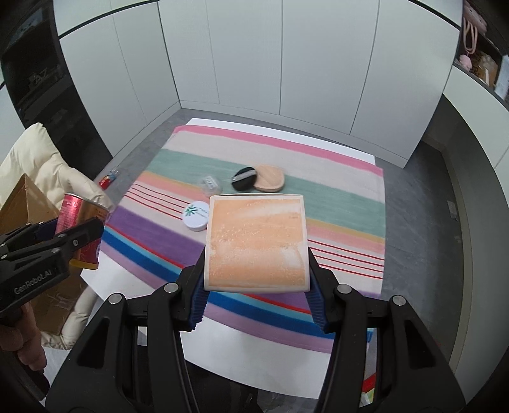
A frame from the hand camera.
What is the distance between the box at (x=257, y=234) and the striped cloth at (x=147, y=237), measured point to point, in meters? About 0.319 m.
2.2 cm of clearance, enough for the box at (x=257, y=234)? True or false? False.
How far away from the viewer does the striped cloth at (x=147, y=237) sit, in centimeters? About 33.0 cm.
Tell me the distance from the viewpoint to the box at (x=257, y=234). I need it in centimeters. About 9.3 cm.
